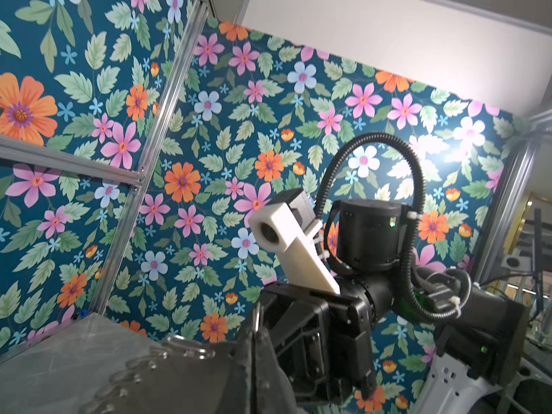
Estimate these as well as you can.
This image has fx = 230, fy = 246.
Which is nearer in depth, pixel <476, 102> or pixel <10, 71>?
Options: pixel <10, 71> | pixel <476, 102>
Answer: pixel <10, 71>
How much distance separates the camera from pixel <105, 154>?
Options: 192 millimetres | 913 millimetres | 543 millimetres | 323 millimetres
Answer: 543 millimetres
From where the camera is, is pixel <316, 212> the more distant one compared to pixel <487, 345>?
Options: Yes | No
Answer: No
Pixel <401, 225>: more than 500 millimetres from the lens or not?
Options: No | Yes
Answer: No
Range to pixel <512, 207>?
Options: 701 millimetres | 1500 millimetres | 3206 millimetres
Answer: 701 millimetres
